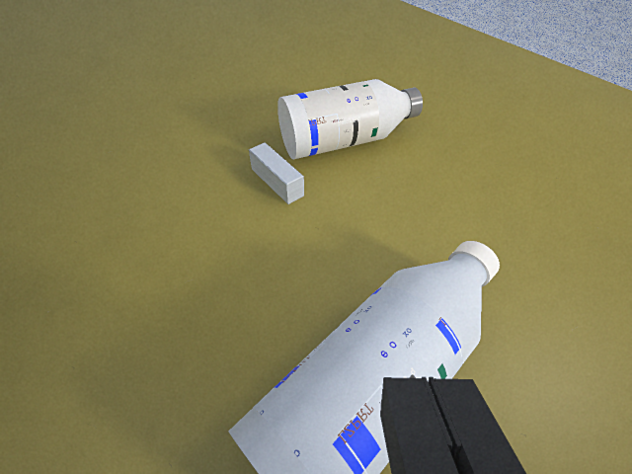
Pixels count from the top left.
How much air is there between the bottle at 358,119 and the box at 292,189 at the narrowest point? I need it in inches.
0.6
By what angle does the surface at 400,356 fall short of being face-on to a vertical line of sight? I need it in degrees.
14
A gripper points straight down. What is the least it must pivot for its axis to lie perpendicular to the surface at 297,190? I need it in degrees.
90
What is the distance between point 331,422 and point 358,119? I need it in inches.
10.6
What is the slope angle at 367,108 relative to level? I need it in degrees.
48
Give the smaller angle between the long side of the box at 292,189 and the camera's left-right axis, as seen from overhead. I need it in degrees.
52
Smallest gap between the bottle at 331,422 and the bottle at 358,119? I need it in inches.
6.1
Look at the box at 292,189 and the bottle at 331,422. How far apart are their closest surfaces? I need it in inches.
5.0
